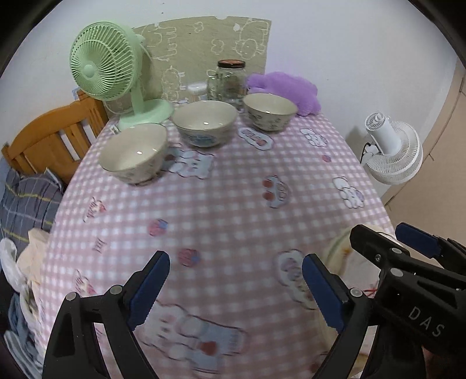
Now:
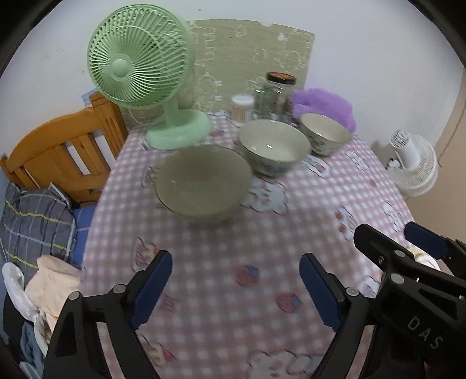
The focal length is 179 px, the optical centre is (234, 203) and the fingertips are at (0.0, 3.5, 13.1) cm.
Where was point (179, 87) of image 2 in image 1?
[132, 81]
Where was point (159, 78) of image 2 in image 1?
[115, 76]
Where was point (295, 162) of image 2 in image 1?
[224, 133]
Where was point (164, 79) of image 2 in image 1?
[119, 76]
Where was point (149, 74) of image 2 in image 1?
[108, 73]
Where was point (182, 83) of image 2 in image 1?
[134, 78]
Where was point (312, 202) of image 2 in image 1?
[240, 171]
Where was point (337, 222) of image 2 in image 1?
[264, 190]
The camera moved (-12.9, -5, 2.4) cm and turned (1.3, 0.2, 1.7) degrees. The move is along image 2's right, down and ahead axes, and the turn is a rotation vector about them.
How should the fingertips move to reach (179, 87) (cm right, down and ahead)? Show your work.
In image 1: (132, 81)
Lens distortion: too large to triangulate
Estimated depth ≈ 24.2 cm
Right of the camera ≈ -9.2 cm
Down from the camera ≈ -19.2 cm
Offset = (right, down, depth) − fingertips = (-9.2, -19.2, 24.2) − (0.0, 3.5, 13.1) = (-9.2, -22.7, 11.1) cm
Would the fingertips close on that exact spot? no
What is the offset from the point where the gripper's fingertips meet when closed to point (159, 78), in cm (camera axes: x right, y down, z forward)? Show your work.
In image 1: (115, 76)
Lens distortion: too large to triangulate
Estimated depth ≈ 20.6 cm
Right of the camera ≈ -11.5 cm
Down from the camera ≈ -19.1 cm
Offset = (right, down, depth) − fingertips = (-11.5, -19.1, 20.6) − (0.0, 3.5, 13.1) = (-11.5, -22.6, 7.5) cm
Would the fingertips close on that exact spot? no
